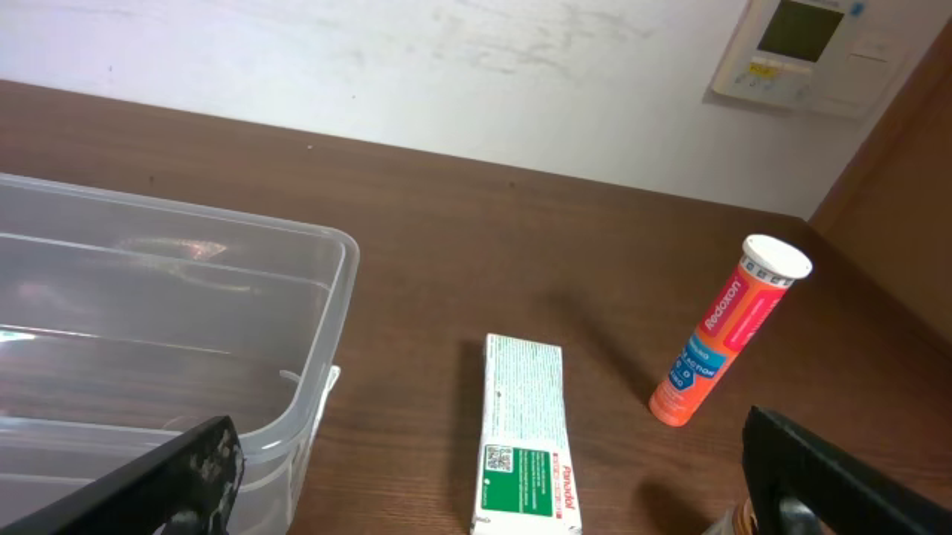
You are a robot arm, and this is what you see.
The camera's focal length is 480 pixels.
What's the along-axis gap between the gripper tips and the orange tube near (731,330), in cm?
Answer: Roughly 16.3 centimetres.
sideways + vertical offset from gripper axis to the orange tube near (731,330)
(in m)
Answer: In the end effector's frame, pointing the fingers straight at the orange tube near (731,330) calls for a shift of 0.147 metres to the right and 0.076 metres down.
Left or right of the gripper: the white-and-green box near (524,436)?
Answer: Right for the white-and-green box near (524,436).
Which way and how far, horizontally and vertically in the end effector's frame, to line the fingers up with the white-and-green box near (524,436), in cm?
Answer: In the tool frame, pointing the fingers straight at the white-and-green box near (524,436) calls for a shift of 2.7 centimetres to the right and 11.6 centimetres down.
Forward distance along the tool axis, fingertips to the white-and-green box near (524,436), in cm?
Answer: About 12.3 centimetres along the axis.
